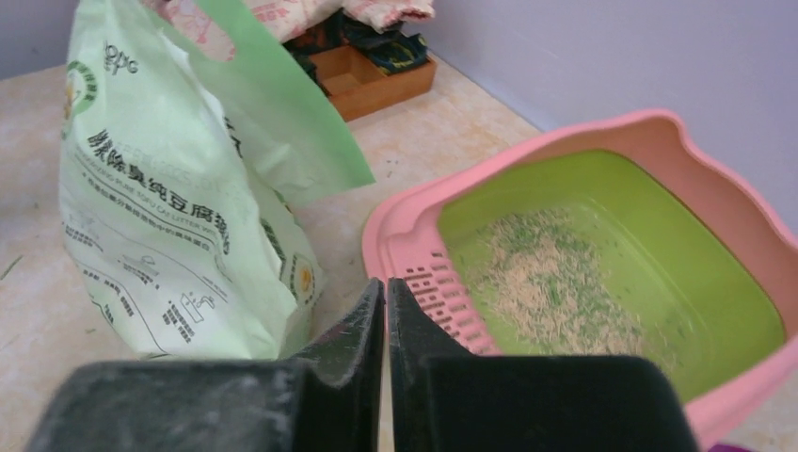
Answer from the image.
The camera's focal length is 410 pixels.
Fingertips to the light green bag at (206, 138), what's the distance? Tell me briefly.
The gap is 11.2 centimetres.
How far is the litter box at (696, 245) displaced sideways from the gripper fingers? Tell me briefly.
Around 32.4 centimetres to the right.
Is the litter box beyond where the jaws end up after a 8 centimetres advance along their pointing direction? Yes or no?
Yes
